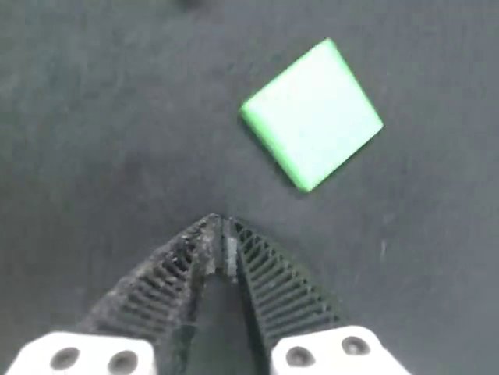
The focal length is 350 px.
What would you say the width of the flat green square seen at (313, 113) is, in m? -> 0.041 metres
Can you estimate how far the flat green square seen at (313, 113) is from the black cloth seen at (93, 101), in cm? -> 7.2 centimetres
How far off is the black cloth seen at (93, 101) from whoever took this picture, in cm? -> 11.1 centimetres
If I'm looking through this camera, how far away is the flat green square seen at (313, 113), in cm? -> 12.4 centimetres
